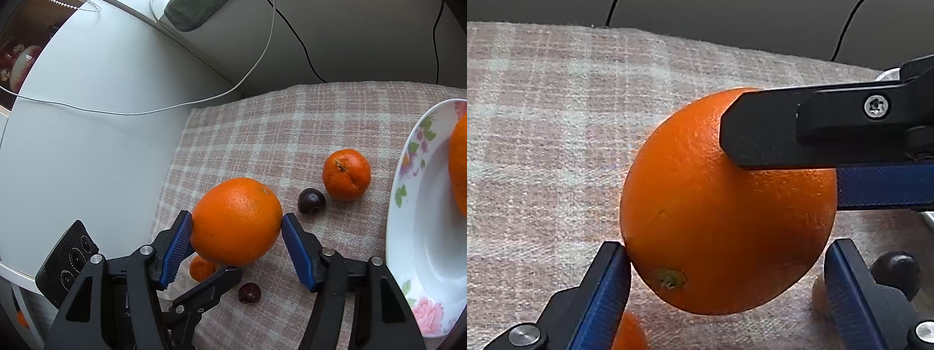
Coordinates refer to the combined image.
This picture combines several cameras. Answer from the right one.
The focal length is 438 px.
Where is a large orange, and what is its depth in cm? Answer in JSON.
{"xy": [715, 203], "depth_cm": 10.2}
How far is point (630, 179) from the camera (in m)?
0.12
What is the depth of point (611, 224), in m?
0.18
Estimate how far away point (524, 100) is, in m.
0.21
